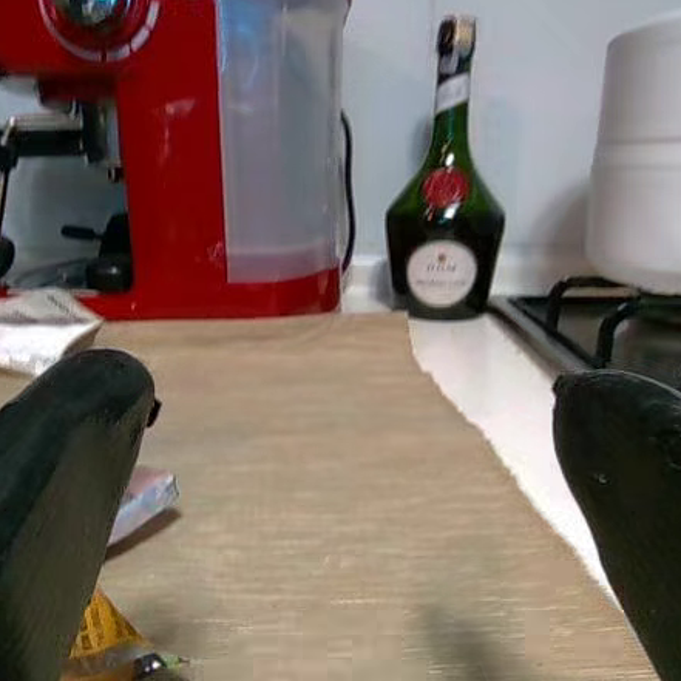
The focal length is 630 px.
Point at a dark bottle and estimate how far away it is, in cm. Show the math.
Pixel: (445, 223)
Endpoints: (445, 19), (445, 318)
Size in the image = 318 - 19 = 299 px
Real size ~ 23.2 cm
Depth = focal length * real size / size in the image = 630 * 23.2 / 299 = 48.9 cm
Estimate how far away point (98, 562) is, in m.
0.083
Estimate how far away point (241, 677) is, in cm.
14.6
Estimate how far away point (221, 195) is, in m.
0.404
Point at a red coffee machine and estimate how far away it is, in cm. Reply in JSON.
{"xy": [187, 79], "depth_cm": 38.8}
